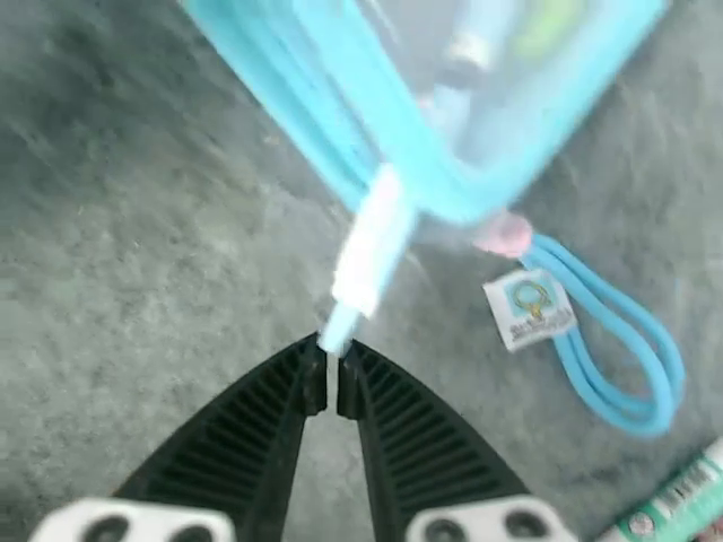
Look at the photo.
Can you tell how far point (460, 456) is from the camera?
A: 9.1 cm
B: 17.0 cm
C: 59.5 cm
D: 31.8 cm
A: 9.1 cm
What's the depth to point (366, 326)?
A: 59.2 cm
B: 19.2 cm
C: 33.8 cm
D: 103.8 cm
B: 19.2 cm
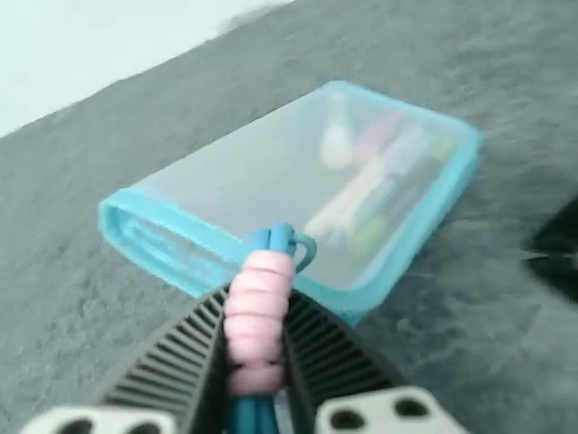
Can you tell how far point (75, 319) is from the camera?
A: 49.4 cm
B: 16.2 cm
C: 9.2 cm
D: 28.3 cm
D: 28.3 cm
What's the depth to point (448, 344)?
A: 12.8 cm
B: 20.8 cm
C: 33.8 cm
B: 20.8 cm
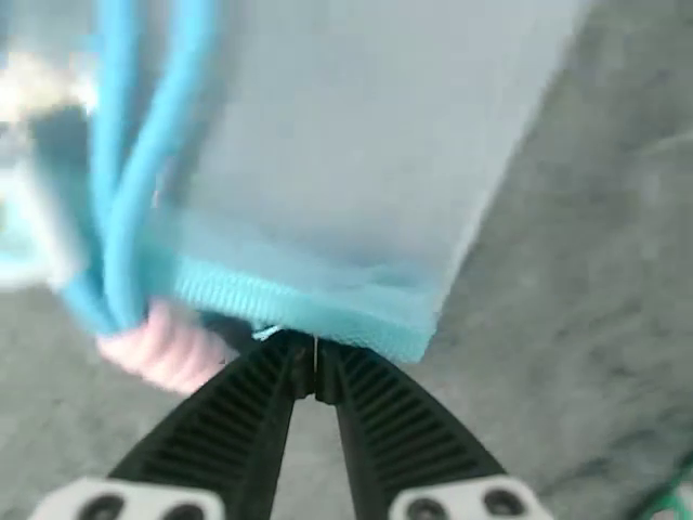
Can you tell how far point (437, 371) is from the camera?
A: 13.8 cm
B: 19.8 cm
A: 13.8 cm
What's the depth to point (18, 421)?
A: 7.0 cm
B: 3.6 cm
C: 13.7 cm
C: 13.7 cm
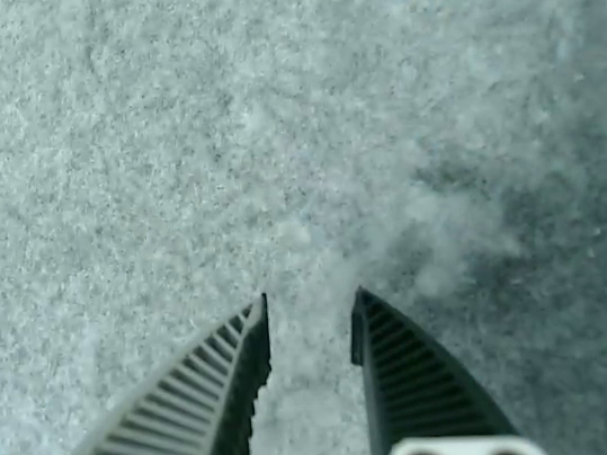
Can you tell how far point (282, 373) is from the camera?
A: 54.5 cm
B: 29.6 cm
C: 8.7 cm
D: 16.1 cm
D: 16.1 cm
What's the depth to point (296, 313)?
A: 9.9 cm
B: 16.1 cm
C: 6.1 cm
B: 16.1 cm
